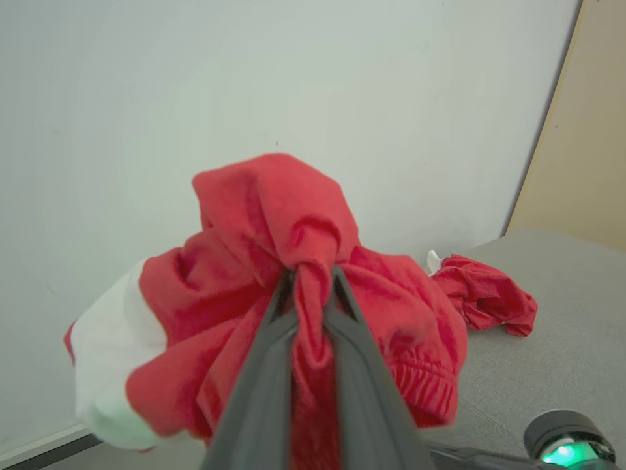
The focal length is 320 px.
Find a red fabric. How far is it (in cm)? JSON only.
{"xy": [494, 304], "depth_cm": 50.4}
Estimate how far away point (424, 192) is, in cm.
106.3
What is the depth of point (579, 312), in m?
0.580
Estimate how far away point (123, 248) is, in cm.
54.3
